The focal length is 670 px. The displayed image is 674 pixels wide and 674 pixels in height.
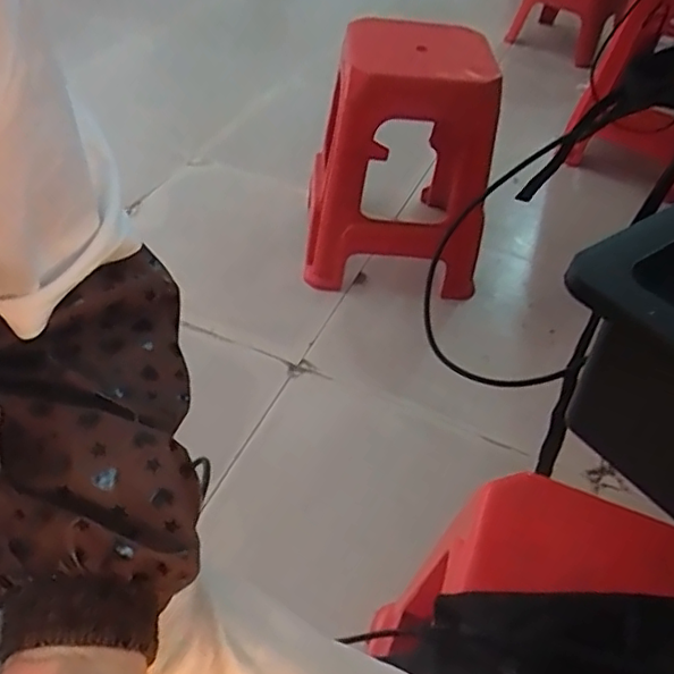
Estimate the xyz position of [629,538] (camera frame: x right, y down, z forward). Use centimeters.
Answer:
(25.4, 17.6, 58.7)

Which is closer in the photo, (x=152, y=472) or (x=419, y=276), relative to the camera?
(x=152, y=472)

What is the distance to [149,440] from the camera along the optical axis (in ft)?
0.98

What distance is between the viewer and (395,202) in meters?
1.74

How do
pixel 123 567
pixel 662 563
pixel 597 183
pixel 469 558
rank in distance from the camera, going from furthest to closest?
1. pixel 597 183
2. pixel 469 558
3. pixel 662 563
4. pixel 123 567

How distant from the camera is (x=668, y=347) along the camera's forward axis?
0.748 ft

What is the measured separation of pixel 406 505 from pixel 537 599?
675 mm

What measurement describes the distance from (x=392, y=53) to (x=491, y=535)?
967 millimetres

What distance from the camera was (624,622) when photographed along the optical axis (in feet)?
1.54

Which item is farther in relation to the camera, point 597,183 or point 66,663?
point 597,183

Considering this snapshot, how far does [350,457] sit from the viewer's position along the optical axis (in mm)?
1217

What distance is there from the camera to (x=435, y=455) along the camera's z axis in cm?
117.0

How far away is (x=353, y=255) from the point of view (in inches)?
57.72

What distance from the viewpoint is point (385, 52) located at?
1.26m

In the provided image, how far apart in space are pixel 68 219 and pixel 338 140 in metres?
1.09

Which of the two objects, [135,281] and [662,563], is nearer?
[135,281]

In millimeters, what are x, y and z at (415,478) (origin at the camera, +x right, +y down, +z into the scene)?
(137, 246, 1166)

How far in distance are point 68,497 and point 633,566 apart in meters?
0.49

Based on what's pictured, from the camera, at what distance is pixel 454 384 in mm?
1265

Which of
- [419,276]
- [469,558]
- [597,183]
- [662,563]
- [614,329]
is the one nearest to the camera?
[614,329]

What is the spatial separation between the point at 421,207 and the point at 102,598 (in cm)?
151.9

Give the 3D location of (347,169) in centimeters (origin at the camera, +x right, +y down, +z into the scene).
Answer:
(2.2, -34.0, 136.4)

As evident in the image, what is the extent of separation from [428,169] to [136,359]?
1.36 meters
